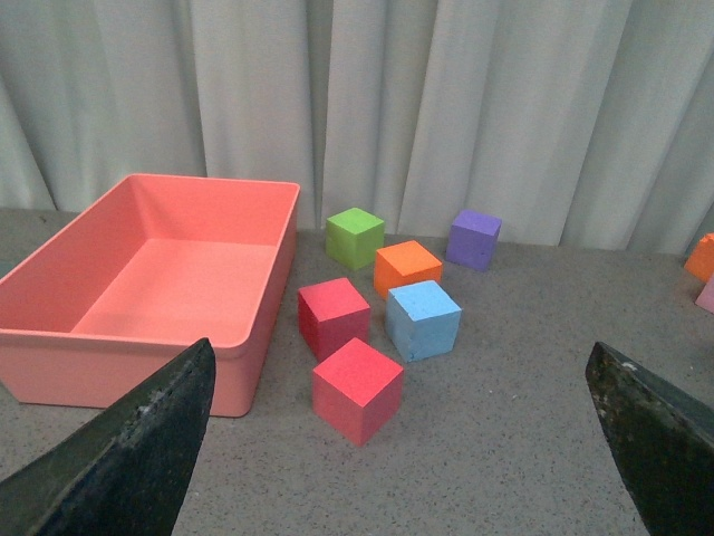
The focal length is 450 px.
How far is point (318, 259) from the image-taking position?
25.88 inches

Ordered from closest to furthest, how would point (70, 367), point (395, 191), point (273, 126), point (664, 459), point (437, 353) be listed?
point (664, 459) < point (70, 367) < point (437, 353) < point (273, 126) < point (395, 191)

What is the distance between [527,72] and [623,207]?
0.27 meters

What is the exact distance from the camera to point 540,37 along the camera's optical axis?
1.857 ft

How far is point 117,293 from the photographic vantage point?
1.842 feet

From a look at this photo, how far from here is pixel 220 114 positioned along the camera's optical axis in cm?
63.9

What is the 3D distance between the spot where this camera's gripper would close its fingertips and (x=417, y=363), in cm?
40.1

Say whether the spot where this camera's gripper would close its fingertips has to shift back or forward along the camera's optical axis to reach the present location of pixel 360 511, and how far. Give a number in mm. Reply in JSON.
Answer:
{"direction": "forward", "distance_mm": 247}

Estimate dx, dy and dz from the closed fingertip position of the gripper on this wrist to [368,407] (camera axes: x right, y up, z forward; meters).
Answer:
(0.000, -0.092, 0.270)

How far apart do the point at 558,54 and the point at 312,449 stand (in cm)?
56.5

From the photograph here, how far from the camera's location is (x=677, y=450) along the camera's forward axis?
2.94 inches

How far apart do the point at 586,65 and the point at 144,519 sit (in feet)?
2.21

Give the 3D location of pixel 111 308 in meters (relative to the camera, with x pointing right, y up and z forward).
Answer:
(-0.297, -0.041, 0.536)

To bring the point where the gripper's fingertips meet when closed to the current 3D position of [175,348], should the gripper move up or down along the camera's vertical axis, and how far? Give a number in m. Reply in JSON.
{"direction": "down", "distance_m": 0.041}

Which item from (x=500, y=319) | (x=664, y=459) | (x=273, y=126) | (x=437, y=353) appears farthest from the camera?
(x=273, y=126)

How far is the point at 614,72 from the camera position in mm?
603

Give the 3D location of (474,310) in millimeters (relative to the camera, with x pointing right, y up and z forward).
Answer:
(153, -47, 574)

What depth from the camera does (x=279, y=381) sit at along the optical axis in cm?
45.7

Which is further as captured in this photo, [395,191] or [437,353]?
[395,191]

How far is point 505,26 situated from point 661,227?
419mm

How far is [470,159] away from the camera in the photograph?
25.91 inches

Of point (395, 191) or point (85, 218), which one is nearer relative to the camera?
point (85, 218)

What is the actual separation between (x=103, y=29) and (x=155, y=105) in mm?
105

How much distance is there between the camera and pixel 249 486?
0.36 m

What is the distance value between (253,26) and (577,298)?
563 mm

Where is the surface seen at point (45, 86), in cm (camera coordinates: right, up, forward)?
(-46.0, 27.8, 65.2)

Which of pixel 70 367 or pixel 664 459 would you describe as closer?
pixel 664 459
